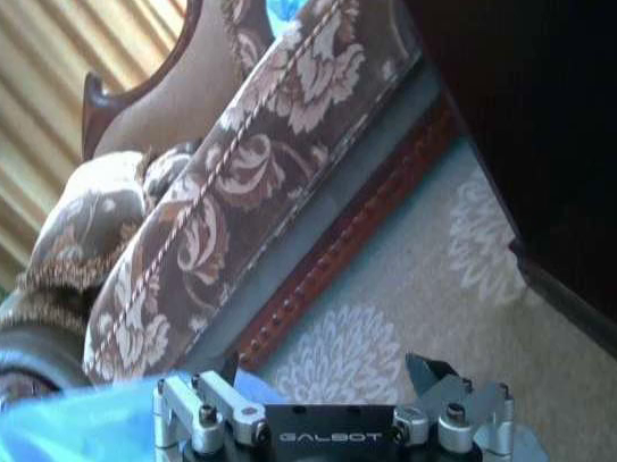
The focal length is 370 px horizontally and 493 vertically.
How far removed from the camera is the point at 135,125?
1574mm

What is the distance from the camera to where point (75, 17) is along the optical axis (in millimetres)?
2004

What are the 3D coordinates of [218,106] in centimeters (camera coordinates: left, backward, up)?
(36.6, -150.1, 38.1)

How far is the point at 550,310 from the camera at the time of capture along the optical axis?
59.1 centimetres

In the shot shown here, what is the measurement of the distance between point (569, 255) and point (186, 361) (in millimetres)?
781

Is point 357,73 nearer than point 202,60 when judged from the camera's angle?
Yes

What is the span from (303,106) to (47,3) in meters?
1.977

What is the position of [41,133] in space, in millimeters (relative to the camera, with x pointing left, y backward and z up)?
(1579, -2135, 433)

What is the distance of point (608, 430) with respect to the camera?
18.10 inches

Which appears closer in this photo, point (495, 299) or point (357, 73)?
point (495, 299)

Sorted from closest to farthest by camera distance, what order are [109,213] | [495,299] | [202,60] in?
[495,299], [109,213], [202,60]

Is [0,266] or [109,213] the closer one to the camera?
[109,213]

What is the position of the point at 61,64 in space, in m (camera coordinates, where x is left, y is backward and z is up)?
(1.398, -2.057, 0.710)

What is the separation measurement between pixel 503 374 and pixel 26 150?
2.570m

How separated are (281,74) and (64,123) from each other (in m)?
1.991

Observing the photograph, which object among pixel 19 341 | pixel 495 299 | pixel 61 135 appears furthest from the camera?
pixel 61 135

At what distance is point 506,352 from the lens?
1.978 ft

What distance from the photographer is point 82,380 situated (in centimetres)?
89.6

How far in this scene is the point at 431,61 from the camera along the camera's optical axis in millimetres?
504

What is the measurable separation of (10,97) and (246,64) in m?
1.627

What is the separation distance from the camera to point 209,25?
154.8cm

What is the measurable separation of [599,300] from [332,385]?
0.529 m

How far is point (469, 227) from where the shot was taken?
2.654ft
